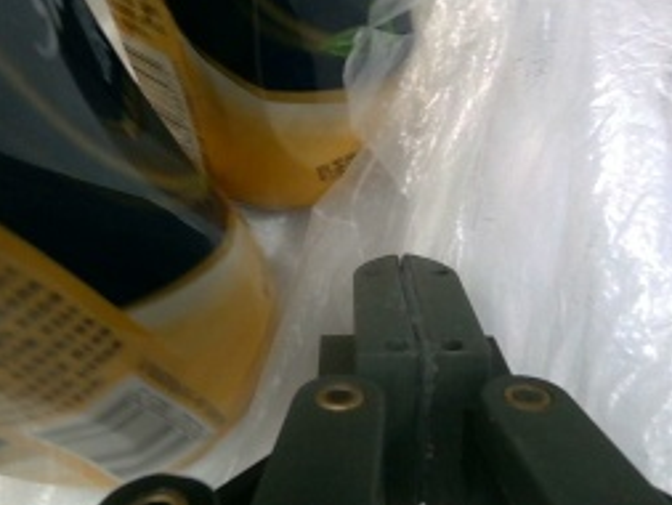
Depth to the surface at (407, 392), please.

About 3 inches.

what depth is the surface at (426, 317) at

About 4 inches.

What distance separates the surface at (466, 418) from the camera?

About 3 inches.

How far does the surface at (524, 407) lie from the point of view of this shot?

About 3 inches.

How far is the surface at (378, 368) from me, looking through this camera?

About 3 inches.

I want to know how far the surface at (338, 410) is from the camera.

About 3 inches.

